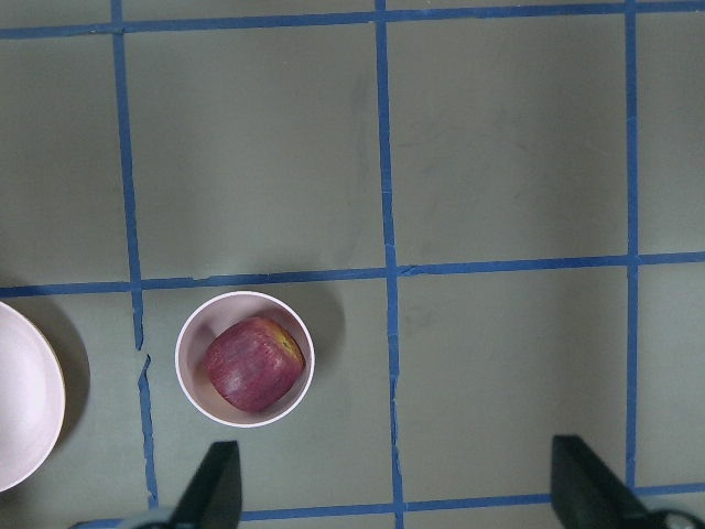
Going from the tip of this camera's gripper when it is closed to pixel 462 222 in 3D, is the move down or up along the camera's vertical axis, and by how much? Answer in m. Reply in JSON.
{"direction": "up", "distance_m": 0.100}

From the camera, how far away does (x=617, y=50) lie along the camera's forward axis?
1.586 ft

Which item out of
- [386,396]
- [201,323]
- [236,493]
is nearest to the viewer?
[236,493]

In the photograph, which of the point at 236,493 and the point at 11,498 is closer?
the point at 236,493

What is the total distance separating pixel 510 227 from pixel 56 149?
436mm

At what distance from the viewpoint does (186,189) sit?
484 millimetres

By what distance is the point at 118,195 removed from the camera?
48.3 cm

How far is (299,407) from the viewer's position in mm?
508

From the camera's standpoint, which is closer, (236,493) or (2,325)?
(236,493)

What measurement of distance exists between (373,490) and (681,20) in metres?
0.545

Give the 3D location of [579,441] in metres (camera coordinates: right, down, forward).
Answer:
(0.062, 0.048, 0.141)

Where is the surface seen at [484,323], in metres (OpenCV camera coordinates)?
(0.128, 0.056, 0.501)

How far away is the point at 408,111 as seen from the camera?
1.585 ft

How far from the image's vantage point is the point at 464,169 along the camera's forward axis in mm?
489

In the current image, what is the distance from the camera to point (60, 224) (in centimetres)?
48.3

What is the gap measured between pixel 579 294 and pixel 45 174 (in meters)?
0.524

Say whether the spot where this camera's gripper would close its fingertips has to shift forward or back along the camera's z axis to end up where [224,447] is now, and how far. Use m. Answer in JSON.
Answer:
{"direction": "back", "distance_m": 0.020}

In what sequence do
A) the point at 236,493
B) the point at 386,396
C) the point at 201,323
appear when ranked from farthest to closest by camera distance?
the point at 386,396, the point at 201,323, the point at 236,493

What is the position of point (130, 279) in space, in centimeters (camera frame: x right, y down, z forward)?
(-21.4, 1.3, 49.1)

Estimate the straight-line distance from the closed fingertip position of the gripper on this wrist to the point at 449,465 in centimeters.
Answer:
39.0

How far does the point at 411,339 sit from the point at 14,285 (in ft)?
1.261

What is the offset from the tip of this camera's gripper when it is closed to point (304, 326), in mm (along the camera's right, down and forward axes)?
(-57, -2, 308)

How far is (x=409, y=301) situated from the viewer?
0.499 metres

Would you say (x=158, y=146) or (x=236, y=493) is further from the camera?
(x=158, y=146)

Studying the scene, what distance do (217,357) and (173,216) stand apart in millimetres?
141

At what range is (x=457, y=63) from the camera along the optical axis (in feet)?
1.576

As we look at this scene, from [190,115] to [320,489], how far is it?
38.7cm
